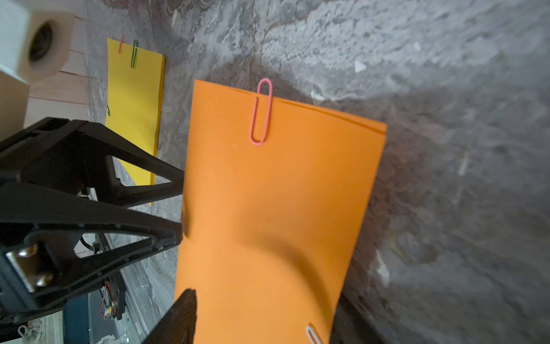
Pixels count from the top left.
Please give distance of the spot at pixel column 503, row 343 from the spot at pixel column 48, row 47. (in centimetres) ~20.4 centimeters
10 centimeters: is the spot at pixel column 483, row 175 farther than that from the camera? no
Which would the camera see as farther away: the spot at pixel column 385, row 105 or the spot at pixel column 48, row 47? the spot at pixel column 48, row 47
Please report the distance between the lens and the spot at pixel column 272, row 162. (in centimetres) ~10.2 centimeters
How far does the camera sit from the spot at pixel column 503, row 343 (centimetres)? ~6.3 centimeters
what depth is the spot at pixel column 192, row 169 at
(in centimetres) ~13.9 centimeters
